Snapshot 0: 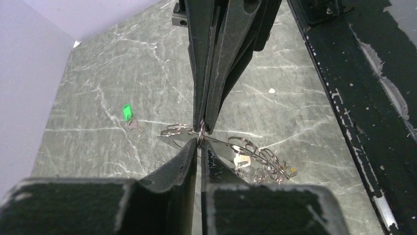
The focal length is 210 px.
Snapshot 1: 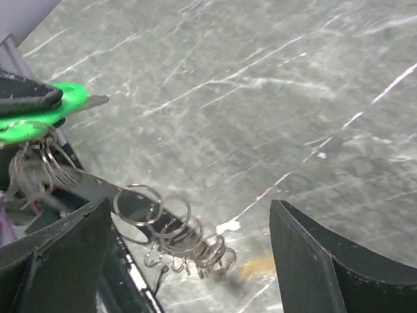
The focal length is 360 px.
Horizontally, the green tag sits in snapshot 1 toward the left.
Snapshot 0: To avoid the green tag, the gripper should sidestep right.
